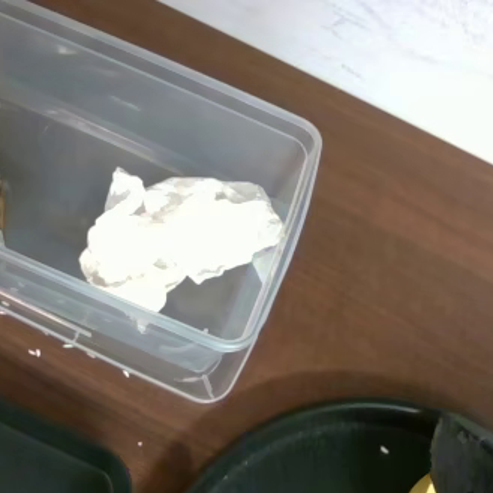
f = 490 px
So in this frame, is the gripper off to the left or the right of the napkin at pixel (174, 233)?
right
Would 20 centimetres of travel straight ahead put the fingertips short of the napkin at pixel (174, 233)? Yes or no?
Yes.
